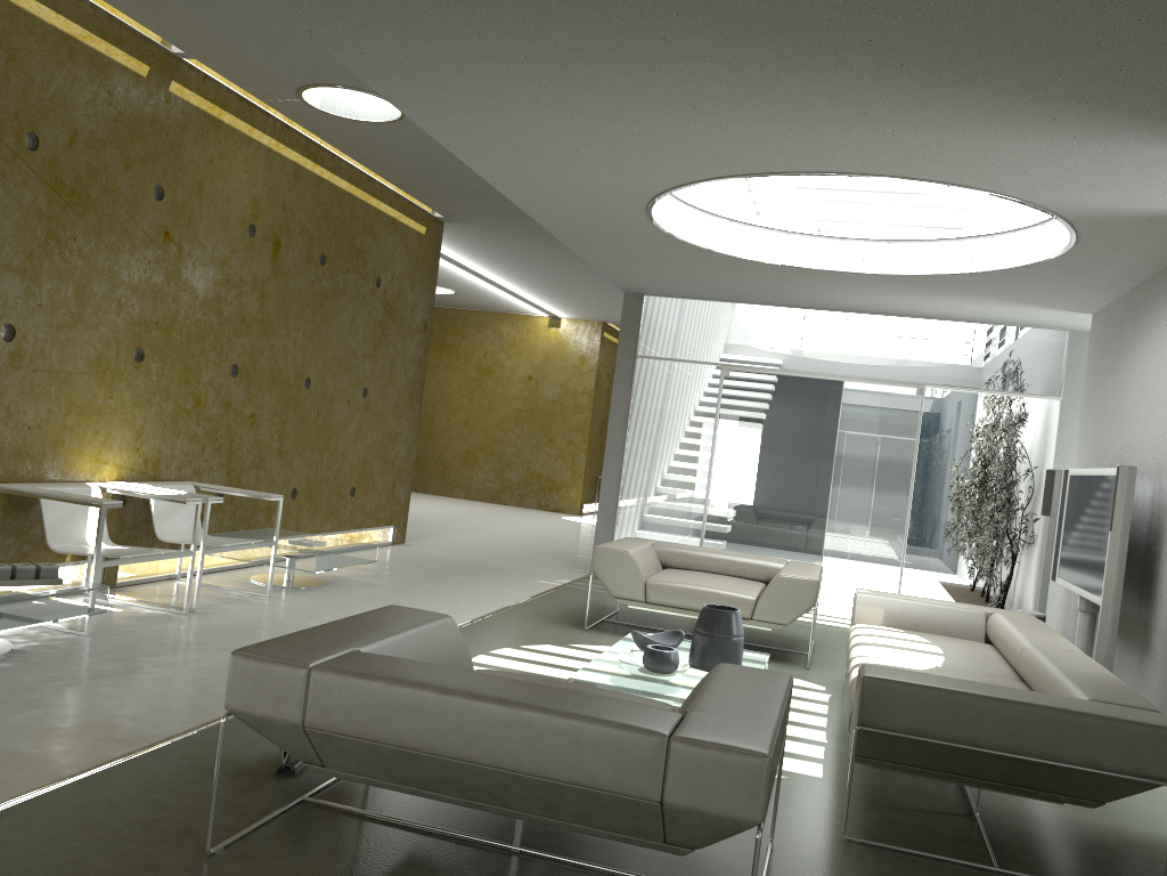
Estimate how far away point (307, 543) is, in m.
7.053
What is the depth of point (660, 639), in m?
5.202
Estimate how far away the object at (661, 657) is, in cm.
486.9
